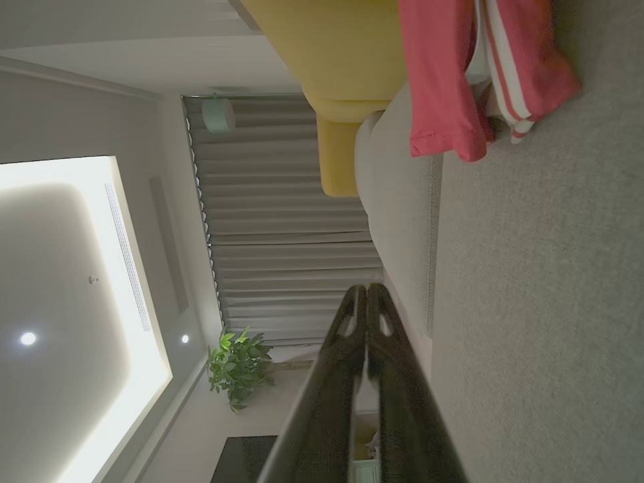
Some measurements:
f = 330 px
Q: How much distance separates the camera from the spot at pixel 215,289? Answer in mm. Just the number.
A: 4082
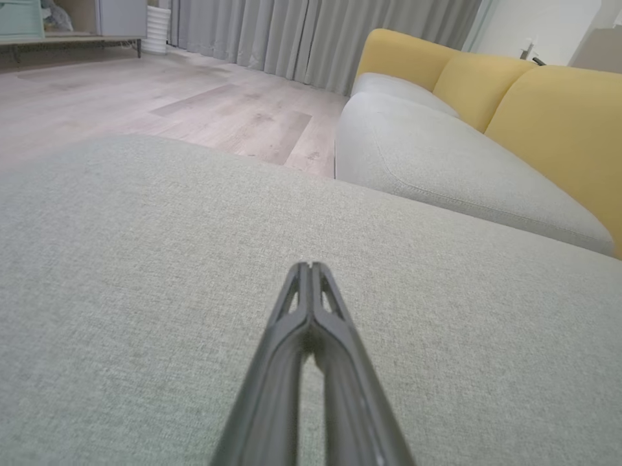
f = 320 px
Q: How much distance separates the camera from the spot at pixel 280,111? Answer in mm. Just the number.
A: 2174
